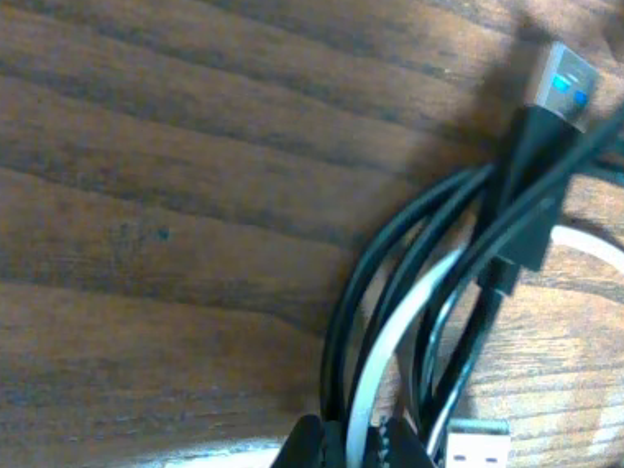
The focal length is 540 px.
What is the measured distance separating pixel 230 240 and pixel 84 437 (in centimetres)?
4.0

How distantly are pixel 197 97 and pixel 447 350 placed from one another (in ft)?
0.225

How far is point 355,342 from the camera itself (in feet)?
0.334

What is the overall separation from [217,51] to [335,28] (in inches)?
0.82

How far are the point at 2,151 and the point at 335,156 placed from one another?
0.051 meters

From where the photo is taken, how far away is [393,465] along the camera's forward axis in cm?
7.2

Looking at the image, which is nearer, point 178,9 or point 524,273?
point 178,9

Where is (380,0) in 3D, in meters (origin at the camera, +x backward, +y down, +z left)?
(-0.095, -0.041, -0.012)

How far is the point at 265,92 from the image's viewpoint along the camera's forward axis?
0.298 ft

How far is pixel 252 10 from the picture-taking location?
8.8 centimetres

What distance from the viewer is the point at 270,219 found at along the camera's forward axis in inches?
3.69

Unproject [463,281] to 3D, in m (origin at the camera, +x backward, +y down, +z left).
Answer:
(-0.100, 0.009, -0.029)

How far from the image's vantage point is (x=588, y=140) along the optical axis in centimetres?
10.4

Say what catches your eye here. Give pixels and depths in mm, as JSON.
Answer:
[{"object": "black USB plug", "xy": [560, 102], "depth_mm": 105}]

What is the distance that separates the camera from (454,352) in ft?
0.351

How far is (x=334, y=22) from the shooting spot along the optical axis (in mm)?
93

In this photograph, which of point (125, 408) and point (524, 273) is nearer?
point (125, 408)
